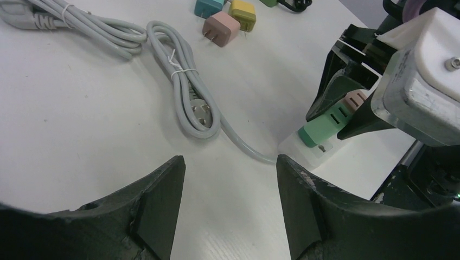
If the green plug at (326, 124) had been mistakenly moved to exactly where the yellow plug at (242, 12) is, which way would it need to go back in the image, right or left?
right
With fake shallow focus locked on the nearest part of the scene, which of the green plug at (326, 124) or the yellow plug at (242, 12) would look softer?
the yellow plug
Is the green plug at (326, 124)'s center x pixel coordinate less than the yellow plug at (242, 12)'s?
no
